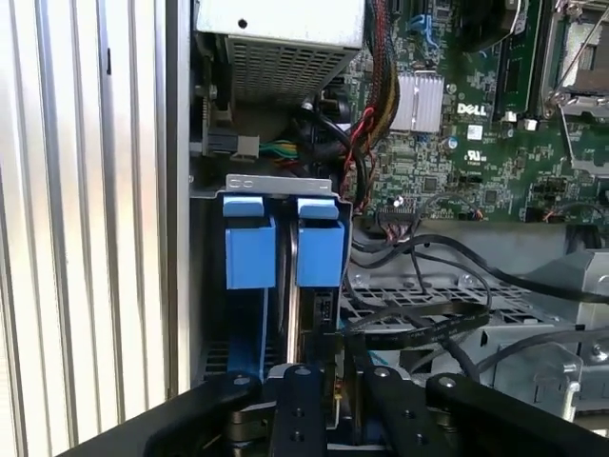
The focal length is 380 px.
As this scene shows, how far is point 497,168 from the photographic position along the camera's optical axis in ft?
1.057

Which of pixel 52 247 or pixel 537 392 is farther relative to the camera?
pixel 52 247

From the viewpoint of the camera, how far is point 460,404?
89mm

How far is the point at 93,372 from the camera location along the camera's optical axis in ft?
1.010

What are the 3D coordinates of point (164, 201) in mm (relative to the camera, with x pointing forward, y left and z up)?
(298, 111, 26)

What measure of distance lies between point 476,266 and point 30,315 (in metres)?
0.376

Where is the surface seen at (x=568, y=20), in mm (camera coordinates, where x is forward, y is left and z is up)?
(308, -219, 176)

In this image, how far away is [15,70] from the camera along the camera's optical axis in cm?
26.5

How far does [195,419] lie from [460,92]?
308 mm

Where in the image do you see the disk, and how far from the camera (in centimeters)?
[290, 287], 17.2 centimeters

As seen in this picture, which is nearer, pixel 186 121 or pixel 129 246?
pixel 186 121

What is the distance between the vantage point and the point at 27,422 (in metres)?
0.303

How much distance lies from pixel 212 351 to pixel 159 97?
0.631 ft

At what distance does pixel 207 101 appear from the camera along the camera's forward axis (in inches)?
6.42

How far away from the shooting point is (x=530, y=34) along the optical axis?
28.1cm

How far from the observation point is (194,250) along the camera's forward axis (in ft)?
0.498

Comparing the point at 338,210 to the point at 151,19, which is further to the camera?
the point at 151,19

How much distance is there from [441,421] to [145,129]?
0.280 metres
